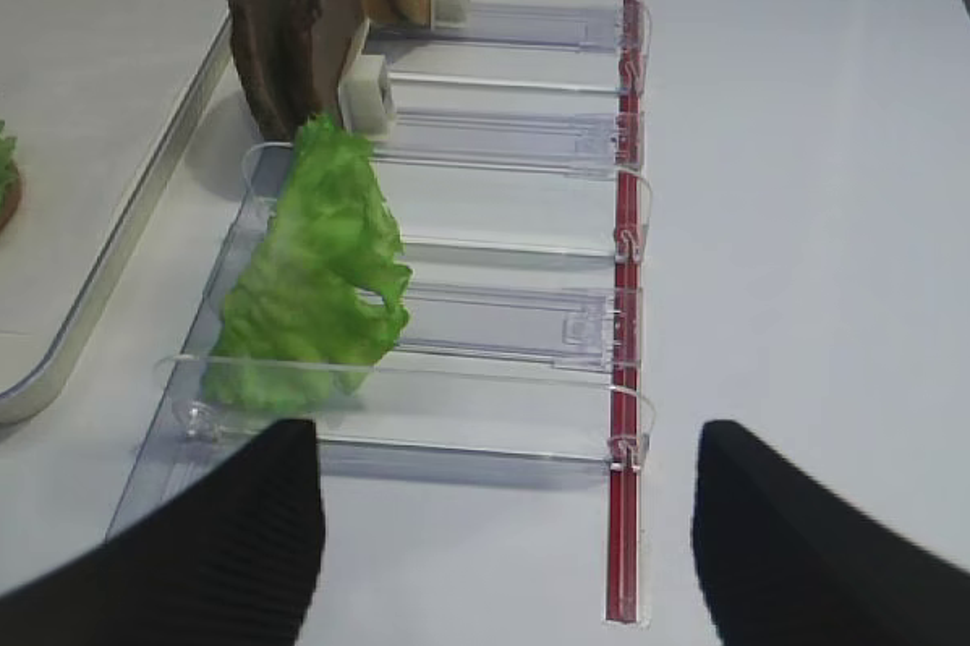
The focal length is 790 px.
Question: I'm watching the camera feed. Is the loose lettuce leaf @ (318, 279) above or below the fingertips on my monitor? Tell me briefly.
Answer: The loose lettuce leaf @ (318, 279) appears above the fingertips in the picture.

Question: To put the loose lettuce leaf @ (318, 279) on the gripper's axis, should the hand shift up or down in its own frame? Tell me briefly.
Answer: It's down.

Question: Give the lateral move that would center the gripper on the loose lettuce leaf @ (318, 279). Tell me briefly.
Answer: Looks like 0.069 m to the left.

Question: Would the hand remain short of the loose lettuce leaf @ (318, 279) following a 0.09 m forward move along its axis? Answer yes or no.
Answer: yes

